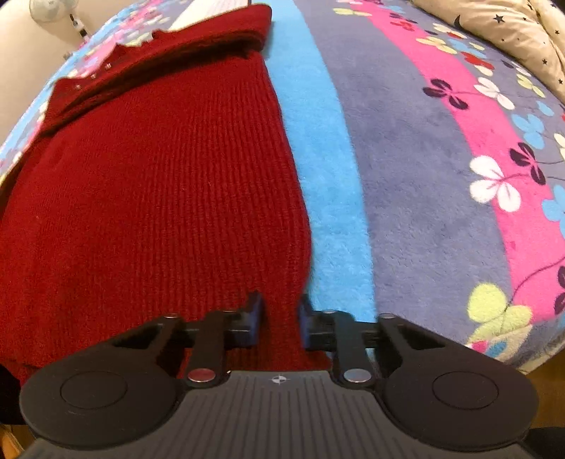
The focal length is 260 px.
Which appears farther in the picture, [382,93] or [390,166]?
[382,93]

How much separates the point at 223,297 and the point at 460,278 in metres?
0.164

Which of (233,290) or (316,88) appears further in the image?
(316,88)

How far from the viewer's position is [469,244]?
16.6 centimetres

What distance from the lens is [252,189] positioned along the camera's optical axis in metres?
0.190

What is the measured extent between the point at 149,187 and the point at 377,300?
0.197 meters

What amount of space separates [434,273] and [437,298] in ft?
0.059

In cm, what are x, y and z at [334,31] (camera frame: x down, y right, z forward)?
(-32.8, 8.8, 32.2)

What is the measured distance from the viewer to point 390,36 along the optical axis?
0.311 meters

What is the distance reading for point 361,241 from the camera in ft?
0.580

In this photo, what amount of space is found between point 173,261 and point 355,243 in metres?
0.121

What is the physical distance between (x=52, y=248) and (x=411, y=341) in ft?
0.866

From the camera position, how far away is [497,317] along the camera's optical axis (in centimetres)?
14.4

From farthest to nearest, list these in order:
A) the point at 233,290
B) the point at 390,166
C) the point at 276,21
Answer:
1. the point at 276,21
2. the point at 390,166
3. the point at 233,290

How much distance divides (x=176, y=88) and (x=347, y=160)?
223mm

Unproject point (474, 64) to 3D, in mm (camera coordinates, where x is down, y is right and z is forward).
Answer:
(-280, 317, 271)

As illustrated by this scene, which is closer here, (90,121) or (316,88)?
(316,88)

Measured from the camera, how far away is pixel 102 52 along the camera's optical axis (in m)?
0.504

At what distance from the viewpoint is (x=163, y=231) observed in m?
0.177

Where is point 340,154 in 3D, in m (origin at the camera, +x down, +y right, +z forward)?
(-0.067, 0.050, 0.206)

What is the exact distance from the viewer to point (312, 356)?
0.127 metres

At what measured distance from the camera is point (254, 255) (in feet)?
0.507

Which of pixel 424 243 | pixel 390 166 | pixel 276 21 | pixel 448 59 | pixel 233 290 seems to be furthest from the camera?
pixel 276 21
